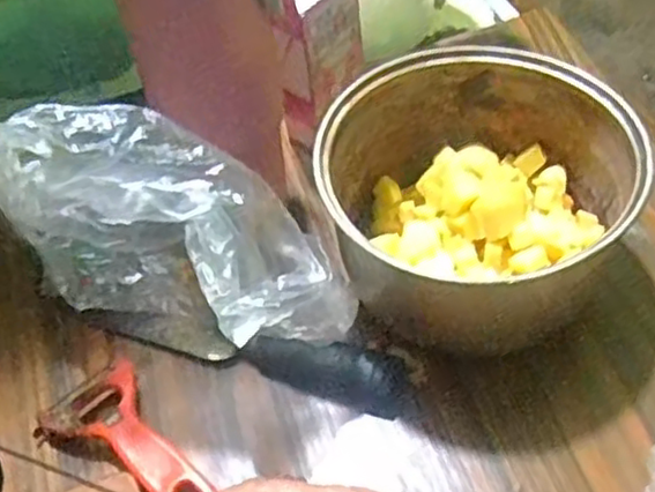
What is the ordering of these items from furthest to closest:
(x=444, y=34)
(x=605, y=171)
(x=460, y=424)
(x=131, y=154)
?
(x=444, y=34) > (x=605, y=171) > (x=460, y=424) > (x=131, y=154)

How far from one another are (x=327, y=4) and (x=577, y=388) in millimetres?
321

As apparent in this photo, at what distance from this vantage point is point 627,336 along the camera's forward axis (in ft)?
1.660

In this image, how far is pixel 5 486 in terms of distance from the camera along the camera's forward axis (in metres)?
0.491

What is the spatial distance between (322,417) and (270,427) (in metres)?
0.034

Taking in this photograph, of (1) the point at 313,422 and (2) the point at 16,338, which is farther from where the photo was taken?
(2) the point at 16,338

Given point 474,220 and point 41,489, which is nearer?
point 41,489

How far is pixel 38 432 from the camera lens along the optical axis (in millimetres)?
505

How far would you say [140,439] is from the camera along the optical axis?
0.471 meters

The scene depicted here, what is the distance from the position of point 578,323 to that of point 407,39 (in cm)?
35.2

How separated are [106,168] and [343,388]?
0.196m

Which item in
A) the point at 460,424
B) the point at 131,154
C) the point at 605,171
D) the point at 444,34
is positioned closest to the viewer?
the point at 131,154

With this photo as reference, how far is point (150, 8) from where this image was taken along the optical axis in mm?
469

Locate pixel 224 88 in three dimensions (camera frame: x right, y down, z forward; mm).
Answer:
(-62, -97, 512)

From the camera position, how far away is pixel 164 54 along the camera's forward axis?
1.612 feet

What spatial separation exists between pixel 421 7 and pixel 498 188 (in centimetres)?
24.8

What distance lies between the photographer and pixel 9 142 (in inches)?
16.34

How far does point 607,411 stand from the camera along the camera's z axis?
0.474 m

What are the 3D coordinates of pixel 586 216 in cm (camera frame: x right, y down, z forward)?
(18.6, -2.1, 54.3)

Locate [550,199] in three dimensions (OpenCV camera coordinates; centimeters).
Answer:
(16.3, -3.4, 55.4)

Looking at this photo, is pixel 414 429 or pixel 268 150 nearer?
pixel 414 429

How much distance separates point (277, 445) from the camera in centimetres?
48.6

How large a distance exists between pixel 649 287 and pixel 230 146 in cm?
30.8
